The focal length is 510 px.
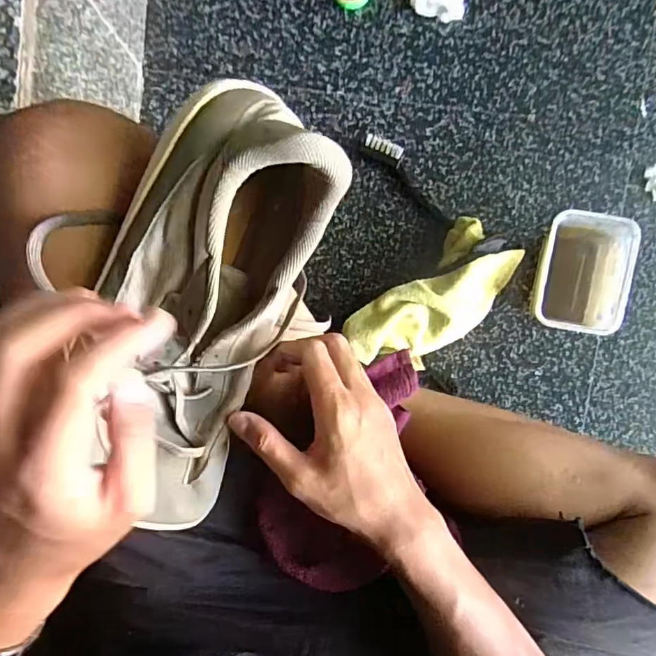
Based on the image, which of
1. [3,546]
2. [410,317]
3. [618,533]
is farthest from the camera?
[410,317]

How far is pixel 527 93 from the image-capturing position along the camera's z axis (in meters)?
0.543

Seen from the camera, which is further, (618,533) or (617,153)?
(617,153)

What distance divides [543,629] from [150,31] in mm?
661

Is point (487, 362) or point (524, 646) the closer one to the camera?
point (524, 646)

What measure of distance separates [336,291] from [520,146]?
235mm

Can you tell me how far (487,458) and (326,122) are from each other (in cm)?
36.8

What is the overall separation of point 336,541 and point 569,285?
34.6 cm

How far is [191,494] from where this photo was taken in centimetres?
33.1

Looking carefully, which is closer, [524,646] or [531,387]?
[524,646]

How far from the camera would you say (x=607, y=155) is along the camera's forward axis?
537 millimetres

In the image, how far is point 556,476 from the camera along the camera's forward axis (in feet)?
1.298

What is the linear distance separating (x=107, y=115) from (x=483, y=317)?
1.193 ft

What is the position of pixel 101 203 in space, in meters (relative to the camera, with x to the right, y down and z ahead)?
(-0.137, -0.073, 0.326)

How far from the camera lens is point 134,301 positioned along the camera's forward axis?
303mm

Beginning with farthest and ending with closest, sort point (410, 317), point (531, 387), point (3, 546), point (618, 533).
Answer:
point (531, 387) > point (410, 317) > point (618, 533) > point (3, 546)

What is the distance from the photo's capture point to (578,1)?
545mm

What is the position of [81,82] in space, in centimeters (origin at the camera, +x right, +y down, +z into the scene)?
(-20.1, -19.6, 45.3)

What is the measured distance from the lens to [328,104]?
552 mm

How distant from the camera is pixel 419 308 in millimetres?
480

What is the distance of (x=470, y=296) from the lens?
487mm

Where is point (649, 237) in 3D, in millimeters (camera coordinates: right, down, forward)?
(424, -113, 685)

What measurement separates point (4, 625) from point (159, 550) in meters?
0.149
